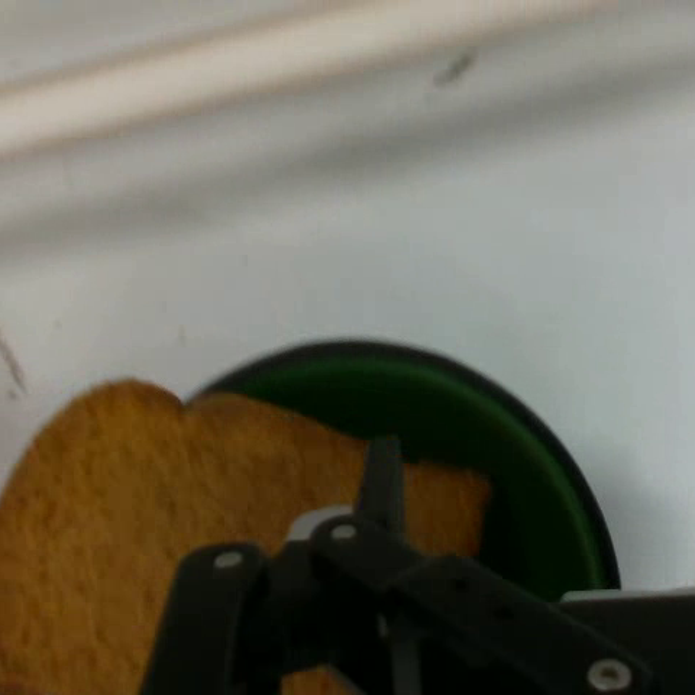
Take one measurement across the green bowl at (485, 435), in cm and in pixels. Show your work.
Physical size ≈ 11.6 cm
Edge pixels: (287, 350), (613, 548)
Size in pixels = √((613 − 287)² + (548 − 350)²) = 381 px
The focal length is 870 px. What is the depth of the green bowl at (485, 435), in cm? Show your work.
Distance = focal length × physical size / size in pixels = 870 × 11.6 / 381 = 26.5 cm
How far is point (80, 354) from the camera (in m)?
0.32
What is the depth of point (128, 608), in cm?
22.7
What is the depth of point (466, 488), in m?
0.27
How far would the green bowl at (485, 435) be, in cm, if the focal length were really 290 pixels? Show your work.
Distance = focal length × physical size / size in pixels = 290 × 11.6 / 381 = 8.8 cm
